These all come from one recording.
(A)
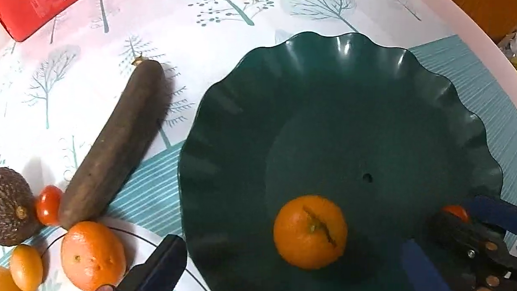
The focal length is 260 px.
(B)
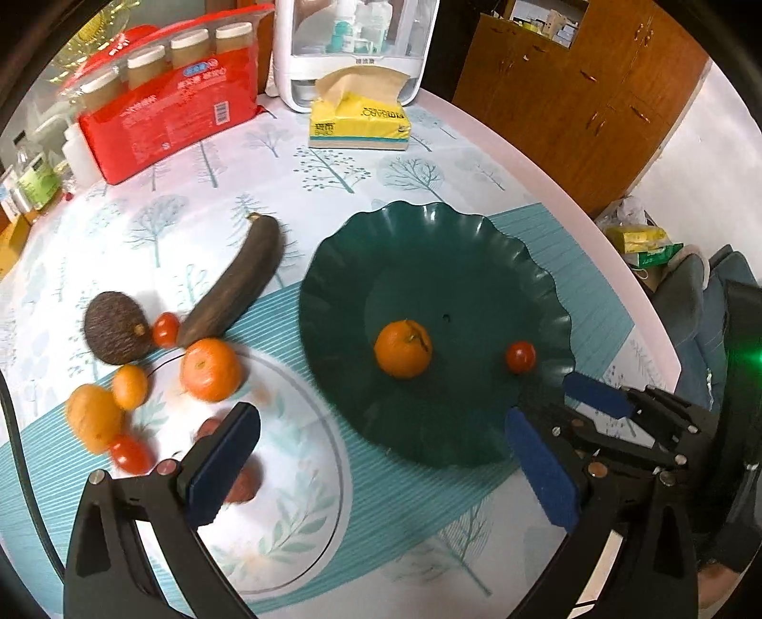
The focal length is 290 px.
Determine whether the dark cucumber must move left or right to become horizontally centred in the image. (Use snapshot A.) right
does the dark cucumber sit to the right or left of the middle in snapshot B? left
